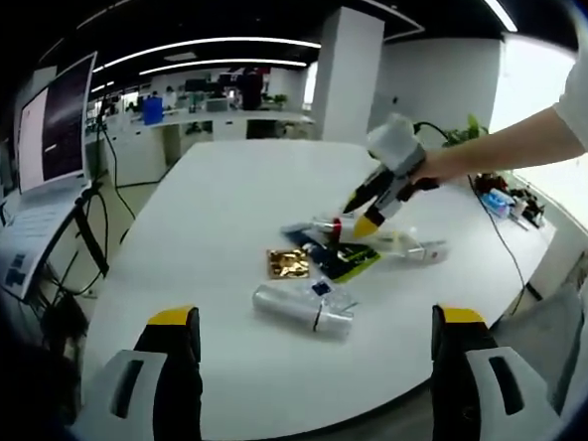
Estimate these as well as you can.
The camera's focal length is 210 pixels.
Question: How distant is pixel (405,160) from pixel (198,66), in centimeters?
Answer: approx. 614.1 centimeters

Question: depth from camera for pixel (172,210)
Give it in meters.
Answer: approx. 0.430 meters

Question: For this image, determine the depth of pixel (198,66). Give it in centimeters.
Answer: approx. 401.7 centimeters

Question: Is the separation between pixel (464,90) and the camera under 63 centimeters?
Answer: no

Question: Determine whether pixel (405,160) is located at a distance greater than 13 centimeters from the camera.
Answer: yes

